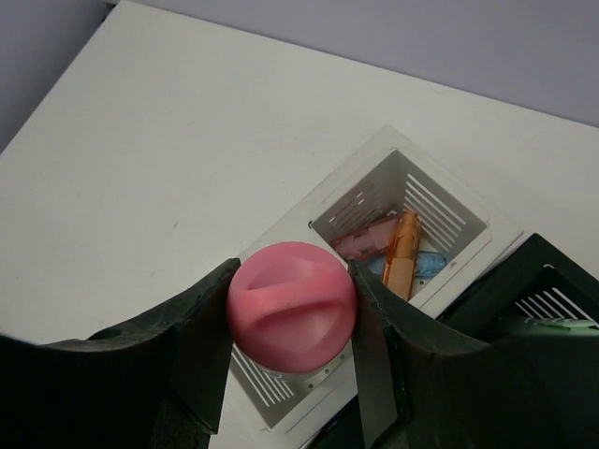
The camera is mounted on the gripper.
Does the gap between the lens and the spot at 164,430 exceed 47mm?
(A) No
(B) Yes
-> (B)
What is the distance between the camera and the spot at 353,144?
(A) 391mm
(B) 603mm
-> (A)
Is the spot at 268,235 further away from the camera than the spot at 574,200?
(A) No
(B) Yes
-> (A)
